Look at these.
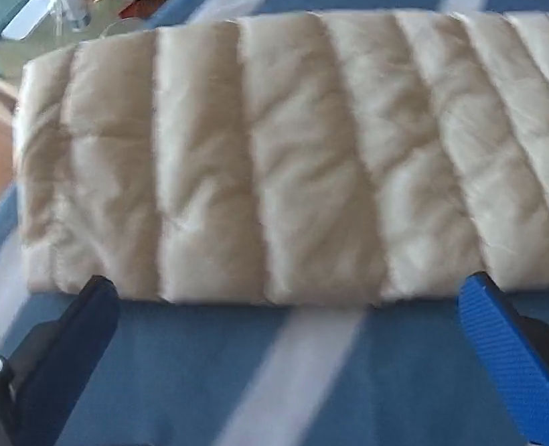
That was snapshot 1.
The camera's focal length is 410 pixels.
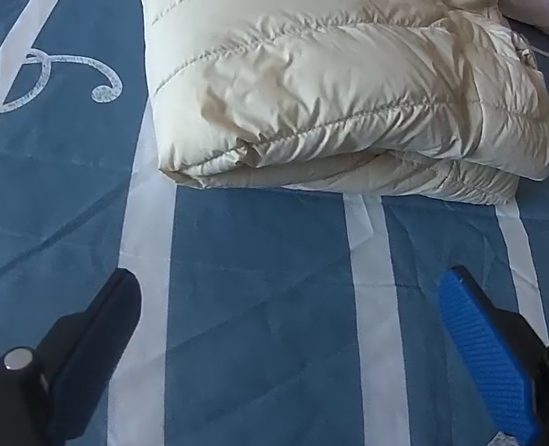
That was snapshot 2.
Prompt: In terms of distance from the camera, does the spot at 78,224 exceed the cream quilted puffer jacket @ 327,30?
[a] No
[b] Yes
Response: b

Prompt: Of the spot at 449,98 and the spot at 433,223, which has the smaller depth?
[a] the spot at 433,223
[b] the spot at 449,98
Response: b

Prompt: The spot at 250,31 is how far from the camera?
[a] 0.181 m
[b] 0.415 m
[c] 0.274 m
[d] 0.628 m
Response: a

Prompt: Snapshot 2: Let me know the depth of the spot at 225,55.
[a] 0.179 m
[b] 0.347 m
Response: a

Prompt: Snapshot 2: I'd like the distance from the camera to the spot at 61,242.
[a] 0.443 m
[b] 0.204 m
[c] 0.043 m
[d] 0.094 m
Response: b

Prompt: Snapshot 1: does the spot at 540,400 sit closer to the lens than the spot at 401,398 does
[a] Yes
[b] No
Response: a

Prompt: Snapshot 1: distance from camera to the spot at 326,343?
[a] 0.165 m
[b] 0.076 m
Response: a

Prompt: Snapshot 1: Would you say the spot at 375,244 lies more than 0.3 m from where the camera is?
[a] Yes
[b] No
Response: b

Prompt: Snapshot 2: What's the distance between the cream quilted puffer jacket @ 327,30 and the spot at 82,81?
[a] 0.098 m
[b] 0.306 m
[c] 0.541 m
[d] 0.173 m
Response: d

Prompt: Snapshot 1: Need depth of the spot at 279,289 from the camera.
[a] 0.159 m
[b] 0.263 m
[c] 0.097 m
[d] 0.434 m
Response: a

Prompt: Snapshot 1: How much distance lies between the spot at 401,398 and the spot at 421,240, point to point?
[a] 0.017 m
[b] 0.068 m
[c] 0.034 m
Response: b

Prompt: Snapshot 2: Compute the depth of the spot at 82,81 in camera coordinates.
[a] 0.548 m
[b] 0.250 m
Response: b

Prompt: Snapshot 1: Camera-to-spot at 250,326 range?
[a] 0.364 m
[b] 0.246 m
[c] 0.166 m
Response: c

